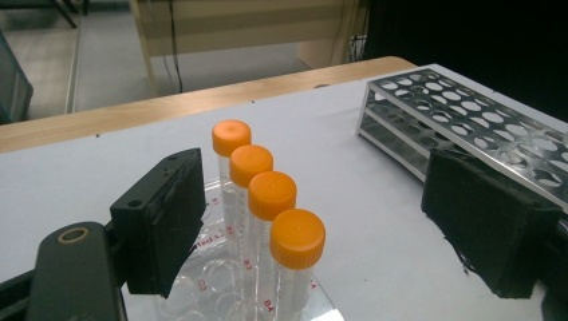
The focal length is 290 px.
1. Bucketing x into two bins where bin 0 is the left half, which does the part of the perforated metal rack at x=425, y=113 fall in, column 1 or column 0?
column 1
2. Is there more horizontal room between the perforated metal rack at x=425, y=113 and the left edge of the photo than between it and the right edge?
yes
